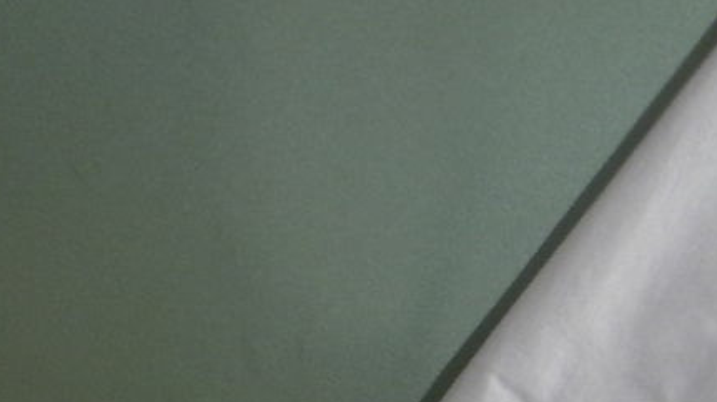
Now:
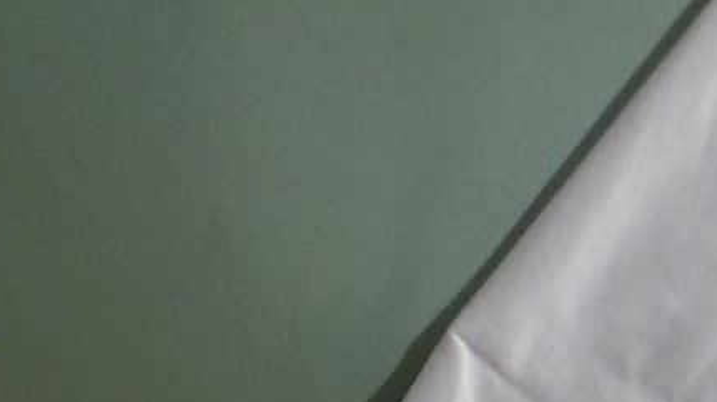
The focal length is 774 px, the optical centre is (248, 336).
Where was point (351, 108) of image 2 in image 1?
[367, 115]
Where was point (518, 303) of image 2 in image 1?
[547, 326]
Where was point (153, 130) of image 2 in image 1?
[152, 136]
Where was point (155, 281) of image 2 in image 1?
[153, 301]
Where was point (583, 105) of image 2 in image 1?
[614, 114]
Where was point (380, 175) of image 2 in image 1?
[397, 187]
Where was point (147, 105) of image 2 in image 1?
[145, 109]
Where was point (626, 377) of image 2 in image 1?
out of view
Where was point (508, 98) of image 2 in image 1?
[534, 106]
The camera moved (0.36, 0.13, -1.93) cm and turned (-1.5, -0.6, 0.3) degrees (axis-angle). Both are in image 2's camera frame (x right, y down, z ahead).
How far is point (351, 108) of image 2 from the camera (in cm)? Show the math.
In image 1: (367, 115)
Lens distortion: small
Corrected for the turn = (367, 115) rotated by (1.5, 0.6, -0.3) degrees = (375, 92)
Parallax in x = 375 - 351 = 24 px
Pixels from centre = 375 - 248 = 127 px
Depth = (focal length * move right - pixels from centre * move ahead) / parallax = (774 * 0.36 - 127 * (-1.93)) / 24 = (278.64 - (-245.11)) / 24 = 523.75 / 24 = 21.8 cm
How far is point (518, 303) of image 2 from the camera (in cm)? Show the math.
In image 1: (547, 326)
Lens distortion: small
Corrected for the turn = (547, 326) rotated by (1.5, 0.6, -0.3) degrees = (556, 304)
Parallax in x = 556 - 518 = 38 px
Pixels from centre = 556 - 248 = 308 px
Depth = (focal length * move right - pixels from centre * move ahead) / parallax = (774 * 0.36 - 308 * (-1.93)) / 38 = (278.64 - (-594.44)) / 38 = 873.08 / 38 = 23.0 cm
